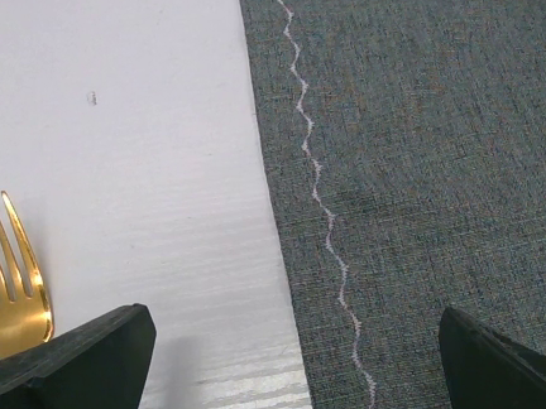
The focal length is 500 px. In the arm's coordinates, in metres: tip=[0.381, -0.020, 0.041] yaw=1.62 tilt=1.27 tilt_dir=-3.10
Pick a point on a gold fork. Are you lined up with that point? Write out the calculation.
Gold fork: at (18, 316)
Spot straight below the gripper: (294, 337)
Error right in the picture ≈ -0.099 m
Error up in the picture ≈ 0.006 m
Picture right, in the arm's axes = (cos(yaw), sin(yaw)) = (cos(1.62), sin(1.62)) = (-0.049, 0.999)
Picture up, in the arm's axes = (-sin(yaw), cos(yaw)) = (-0.999, -0.049)
Move = error right × picture right + error up × picture up = -0.099 × (-0.049, 0.999) + 0.006 × (-0.999, -0.049) = (-0.001, -0.099) m
Goal = tip + move = (0.381, -0.020) + (-0.001, -0.099) = (0.380, -0.119) m
Length of the move = √((-0.001)² + (-0.099)²) = 0.099 m
Lined up (within 0.02 m)? 0.099 ≥ 0.02, so no
